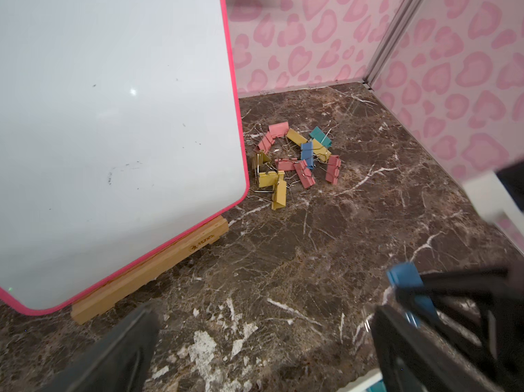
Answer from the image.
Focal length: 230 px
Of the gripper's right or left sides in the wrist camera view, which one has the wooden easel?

left

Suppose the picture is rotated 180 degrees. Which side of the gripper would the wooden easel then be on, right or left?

right

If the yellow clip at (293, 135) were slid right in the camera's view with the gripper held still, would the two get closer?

no

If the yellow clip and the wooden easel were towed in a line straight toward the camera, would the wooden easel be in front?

yes

